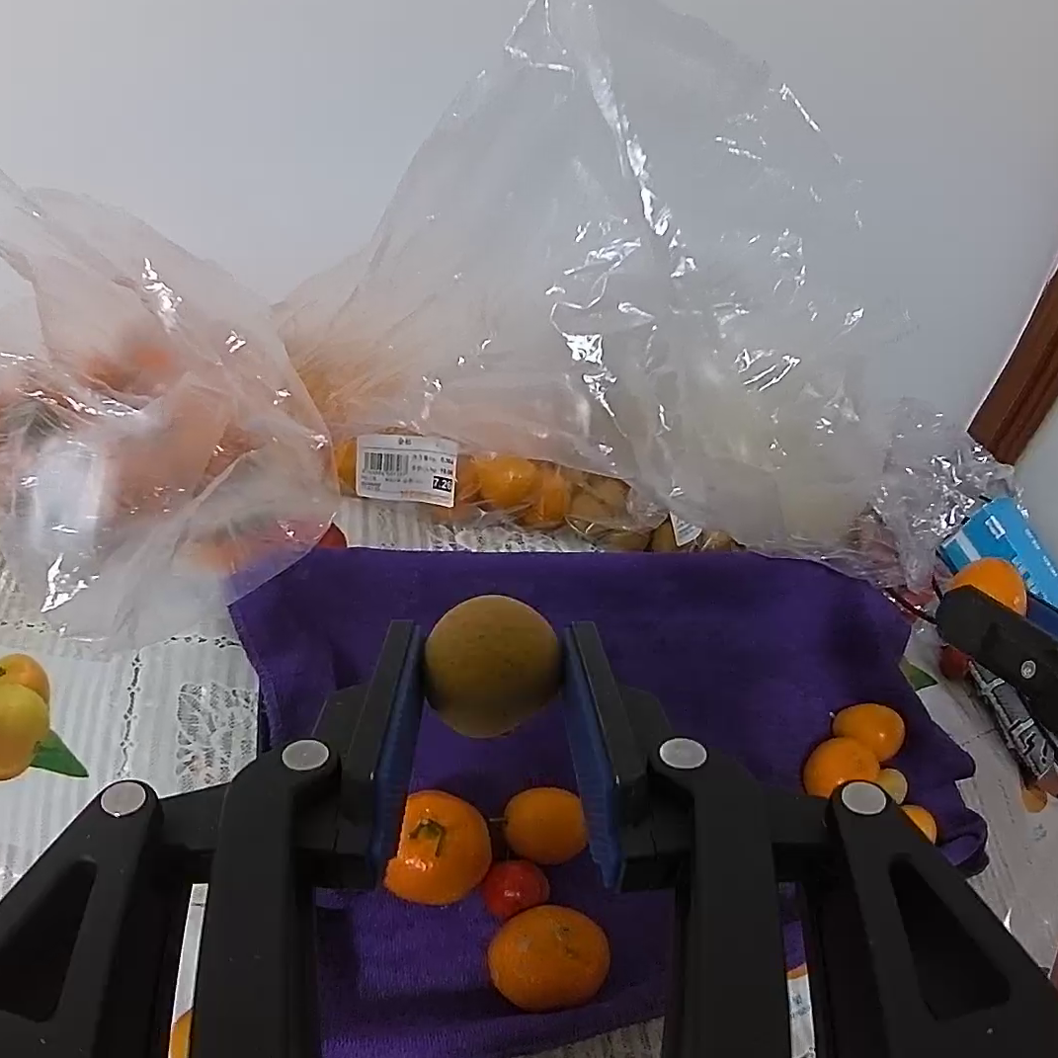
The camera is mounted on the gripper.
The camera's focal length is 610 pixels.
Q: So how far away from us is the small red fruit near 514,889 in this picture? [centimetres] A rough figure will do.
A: 18
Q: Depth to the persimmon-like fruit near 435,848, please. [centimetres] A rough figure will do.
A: 17
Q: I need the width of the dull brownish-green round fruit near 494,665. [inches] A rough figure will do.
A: 1
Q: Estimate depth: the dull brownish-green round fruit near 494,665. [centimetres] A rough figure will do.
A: 10
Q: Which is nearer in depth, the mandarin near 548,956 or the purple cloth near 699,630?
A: mandarin
